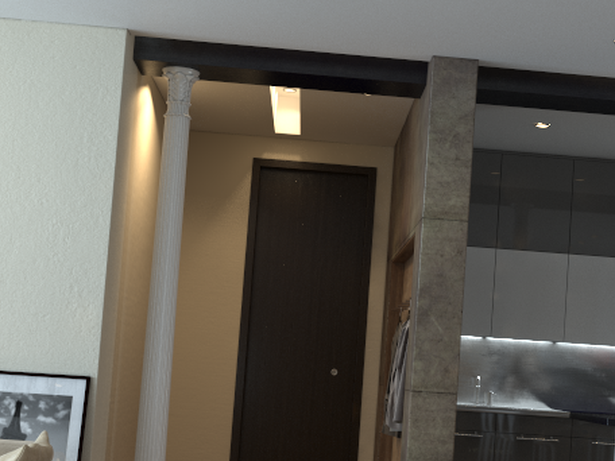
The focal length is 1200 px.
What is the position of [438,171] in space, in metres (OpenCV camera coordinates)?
(0.77, -0.34, 6.98)

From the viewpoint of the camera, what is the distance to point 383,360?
9339 millimetres

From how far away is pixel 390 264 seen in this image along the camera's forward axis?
9.39 m

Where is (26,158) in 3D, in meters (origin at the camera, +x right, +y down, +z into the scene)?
(-1.59, -0.41, 6.99)

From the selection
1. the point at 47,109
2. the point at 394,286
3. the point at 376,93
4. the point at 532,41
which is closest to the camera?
the point at 532,41

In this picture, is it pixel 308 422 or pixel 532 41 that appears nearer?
pixel 532 41

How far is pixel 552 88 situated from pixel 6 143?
10.7ft

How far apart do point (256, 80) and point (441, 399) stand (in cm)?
234

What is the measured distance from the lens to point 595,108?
7.59 metres

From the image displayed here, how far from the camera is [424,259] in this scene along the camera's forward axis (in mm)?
6926

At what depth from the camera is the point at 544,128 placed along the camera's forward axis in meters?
8.80

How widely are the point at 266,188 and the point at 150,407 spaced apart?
10.4ft

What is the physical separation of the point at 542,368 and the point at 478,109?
264 cm

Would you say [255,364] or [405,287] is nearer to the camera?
[405,287]

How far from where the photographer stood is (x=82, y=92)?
7.03 meters

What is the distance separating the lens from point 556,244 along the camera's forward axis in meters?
9.65

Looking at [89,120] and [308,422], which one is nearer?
[89,120]

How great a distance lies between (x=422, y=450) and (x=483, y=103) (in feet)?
7.63

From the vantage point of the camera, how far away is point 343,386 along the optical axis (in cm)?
983

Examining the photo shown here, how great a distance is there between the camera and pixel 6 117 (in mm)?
7013

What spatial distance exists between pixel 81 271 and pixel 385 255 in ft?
11.6

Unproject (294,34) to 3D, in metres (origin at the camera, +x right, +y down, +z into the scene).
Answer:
(-0.07, -1.11, 6.88)

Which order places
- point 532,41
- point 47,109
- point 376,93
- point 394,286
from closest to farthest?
1. point 532,41
2. point 47,109
3. point 376,93
4. point 394,286
